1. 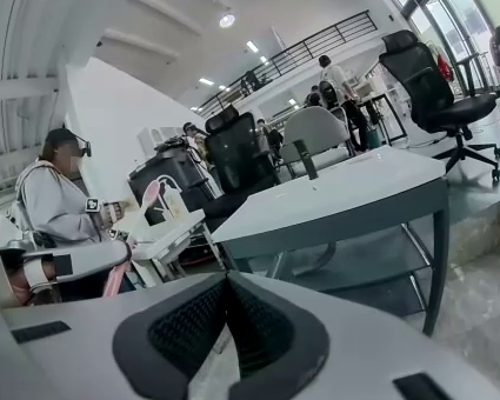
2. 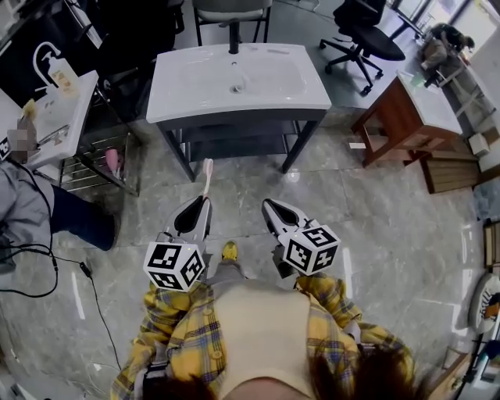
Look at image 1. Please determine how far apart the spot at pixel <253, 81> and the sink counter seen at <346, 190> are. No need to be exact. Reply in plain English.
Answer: Measured in 3D, the distance from the spot at pixel <253, 81> to the sink counter seen at <346, 190> is 645 cm.
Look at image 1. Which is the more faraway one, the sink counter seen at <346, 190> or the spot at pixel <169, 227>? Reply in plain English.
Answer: Between the sink counter seen at <346, 190> and the spot at pixel <169, 227>, the more distant from the lens is the spot at pixel <169, 227>.
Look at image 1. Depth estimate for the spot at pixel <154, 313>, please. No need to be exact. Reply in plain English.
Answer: The spot at pixel <154, 313> is at a depth of 6 cm.
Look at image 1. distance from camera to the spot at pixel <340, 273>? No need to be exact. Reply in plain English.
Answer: The camera's distance to the spot at pixel <340, 273> comes out to 67 cm.
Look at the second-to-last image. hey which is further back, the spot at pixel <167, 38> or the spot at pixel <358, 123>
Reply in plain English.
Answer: Between the spot at pixel <167, 38> and the spot at pixel <358, 123>, the greater distance from the camera belongs to the spot at pixel <167, 38>.
